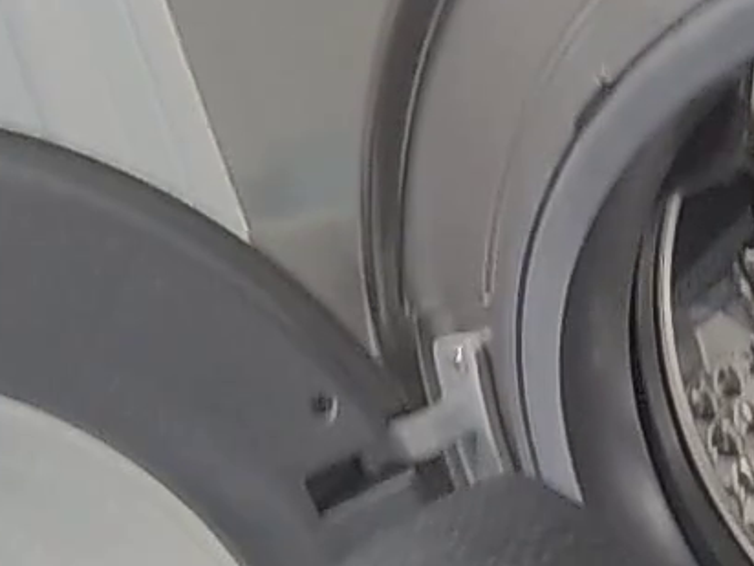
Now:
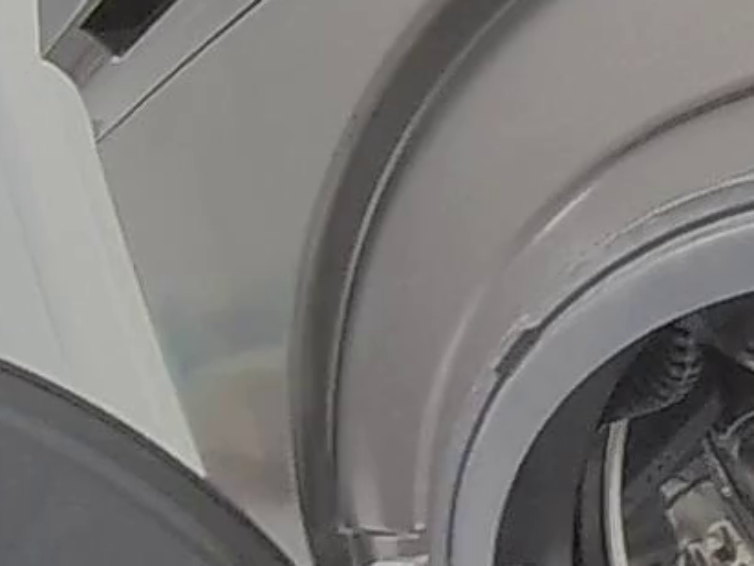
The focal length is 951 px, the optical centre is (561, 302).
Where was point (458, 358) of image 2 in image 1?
[533, 121]
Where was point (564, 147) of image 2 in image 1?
out of view
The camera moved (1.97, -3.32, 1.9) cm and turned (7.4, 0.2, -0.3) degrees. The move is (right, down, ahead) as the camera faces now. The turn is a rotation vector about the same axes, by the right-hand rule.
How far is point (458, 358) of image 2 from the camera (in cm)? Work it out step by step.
Same point in image 1: (533, 121)
Lens distortion: small
Without the rotation = (533, 121) rotated by (-7.4, -0.2, 0.3) degrees = (531, 246)
Shift in y = 246 - 358 = -112 px
Pixels from centre = 246 - 302 = -56 px
Depth = (focal length * move down - pixels from centre * move ahead) / shift = (951 * (-3.32) - (-56) * 1.9) / (-112) = (-3157.32 - (-106.4)) / (-112) = -3050.92 / (-112) = 27.2 cm
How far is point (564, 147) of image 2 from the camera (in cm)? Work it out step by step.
Same point in image 1: out of view, so can't triangulate
Estimated depth ≈ 22.2 cm
